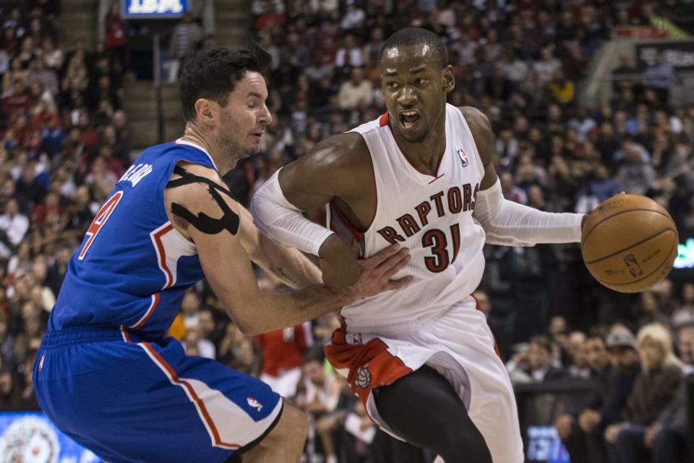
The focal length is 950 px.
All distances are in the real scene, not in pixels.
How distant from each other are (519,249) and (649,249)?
5418 mm

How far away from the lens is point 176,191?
10.1 feet

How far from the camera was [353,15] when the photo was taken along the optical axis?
47.0 feet

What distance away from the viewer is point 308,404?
24.8ft

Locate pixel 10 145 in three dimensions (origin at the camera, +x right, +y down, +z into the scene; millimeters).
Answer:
(-4395, -1119, 12469)

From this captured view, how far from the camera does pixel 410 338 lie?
12.3ft

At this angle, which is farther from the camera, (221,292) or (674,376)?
(674,376)

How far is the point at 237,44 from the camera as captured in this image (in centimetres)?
1556

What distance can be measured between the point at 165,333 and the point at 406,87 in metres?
1.25

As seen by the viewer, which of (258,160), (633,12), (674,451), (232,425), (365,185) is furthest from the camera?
(633,12)

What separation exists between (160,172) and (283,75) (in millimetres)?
10728

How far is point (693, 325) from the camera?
7.66 m

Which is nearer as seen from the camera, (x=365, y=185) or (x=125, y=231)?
(x=125, y=231)

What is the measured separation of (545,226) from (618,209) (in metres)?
0.35

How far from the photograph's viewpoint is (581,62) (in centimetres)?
1301

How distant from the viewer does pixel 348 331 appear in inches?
153

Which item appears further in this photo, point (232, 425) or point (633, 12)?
point (633, 12)

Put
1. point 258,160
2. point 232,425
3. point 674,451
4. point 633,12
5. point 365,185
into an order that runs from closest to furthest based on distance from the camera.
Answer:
point 232,425 → point 365,185 → point 674,451 → point 258,160 → point 633,12

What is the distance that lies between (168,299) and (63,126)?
10.5 m

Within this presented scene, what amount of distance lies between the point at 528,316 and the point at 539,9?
21.3 feet

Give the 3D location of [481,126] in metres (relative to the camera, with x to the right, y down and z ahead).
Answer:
(0.55, -0.43, 3.93)

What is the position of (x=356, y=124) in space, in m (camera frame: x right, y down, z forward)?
(0.11, -1.29, 11.50)

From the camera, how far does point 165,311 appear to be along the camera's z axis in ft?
10.3
